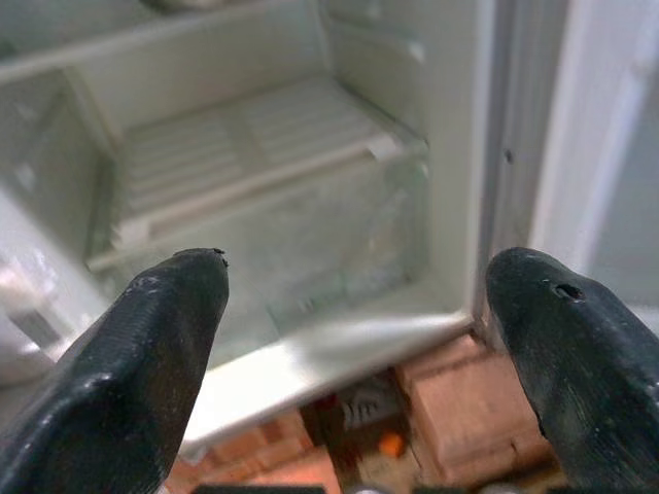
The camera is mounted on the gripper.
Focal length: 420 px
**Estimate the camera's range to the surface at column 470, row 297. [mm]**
Roughly 538 mm.

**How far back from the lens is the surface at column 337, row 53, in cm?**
Around 60.0 cm.

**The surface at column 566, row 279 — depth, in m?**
It's 0.076 m away.

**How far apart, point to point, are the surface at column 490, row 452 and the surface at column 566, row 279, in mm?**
My estimate is 554 mm.

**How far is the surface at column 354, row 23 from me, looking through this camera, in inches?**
The camera is 20.3 in from the surface at column 354, row 23.

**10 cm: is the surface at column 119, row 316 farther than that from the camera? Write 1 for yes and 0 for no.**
0

